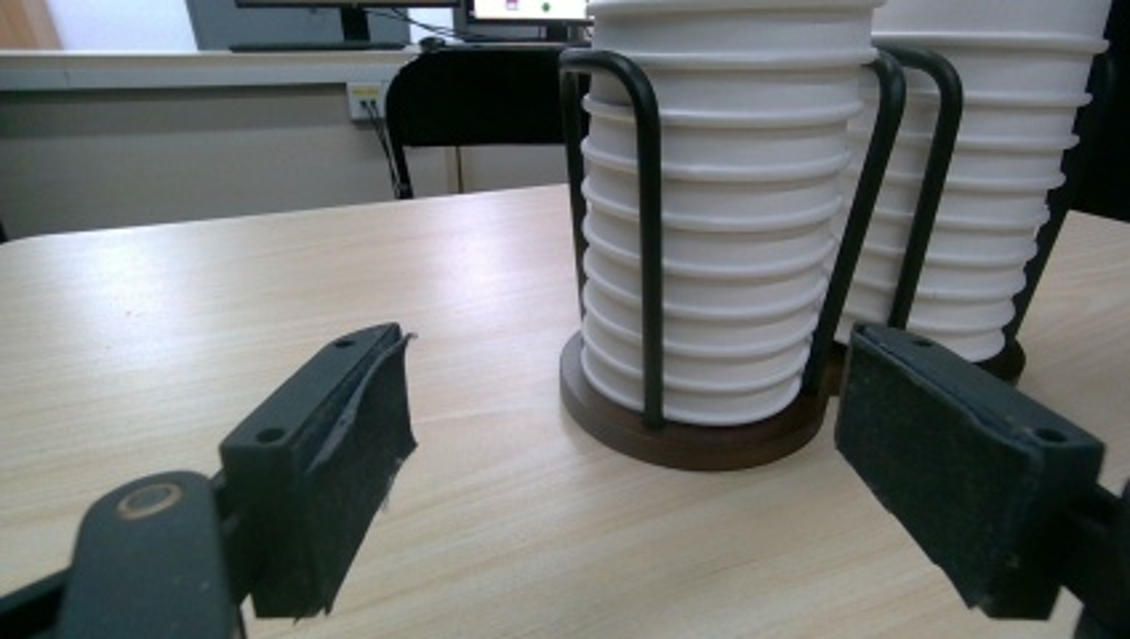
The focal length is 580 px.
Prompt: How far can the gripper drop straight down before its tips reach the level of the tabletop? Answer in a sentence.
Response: The tips are 7.8 cm up.

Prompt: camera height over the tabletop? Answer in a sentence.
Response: It's 13.7 cm up.

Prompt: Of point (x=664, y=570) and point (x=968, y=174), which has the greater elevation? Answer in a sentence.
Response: It's point (x=968, y=174).

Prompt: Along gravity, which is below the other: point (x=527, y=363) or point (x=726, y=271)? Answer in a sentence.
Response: It's point (x=527, y=363).

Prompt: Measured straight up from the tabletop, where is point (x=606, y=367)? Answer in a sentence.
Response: Its height is 2.5 cm.

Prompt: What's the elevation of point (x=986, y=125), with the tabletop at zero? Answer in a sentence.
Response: It's 10.7 cm up.

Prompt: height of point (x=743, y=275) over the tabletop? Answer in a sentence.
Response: Its height is 7.0 cm.

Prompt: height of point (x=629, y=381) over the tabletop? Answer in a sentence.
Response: It's 2.5 cm up.

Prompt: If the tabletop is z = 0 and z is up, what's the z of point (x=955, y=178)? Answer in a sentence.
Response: It's 9.0 cm up.

